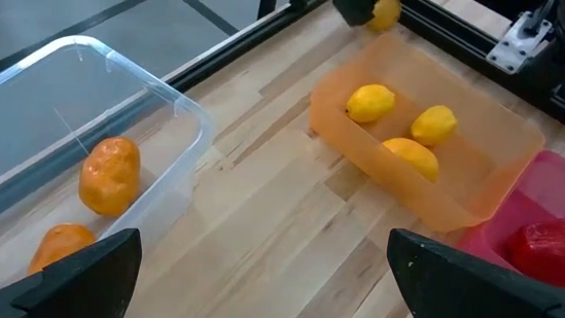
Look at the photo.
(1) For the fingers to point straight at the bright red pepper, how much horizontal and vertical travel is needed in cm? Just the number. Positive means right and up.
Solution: 29.5, -11.6
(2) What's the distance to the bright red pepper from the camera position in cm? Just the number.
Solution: 33.8
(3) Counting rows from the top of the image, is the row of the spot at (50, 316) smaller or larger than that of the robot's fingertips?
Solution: larger
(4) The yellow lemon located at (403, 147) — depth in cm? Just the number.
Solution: 41.4
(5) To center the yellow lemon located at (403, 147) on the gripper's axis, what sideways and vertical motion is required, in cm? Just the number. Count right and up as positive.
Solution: 19.6, -3.9
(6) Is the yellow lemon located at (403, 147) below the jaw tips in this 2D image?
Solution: no
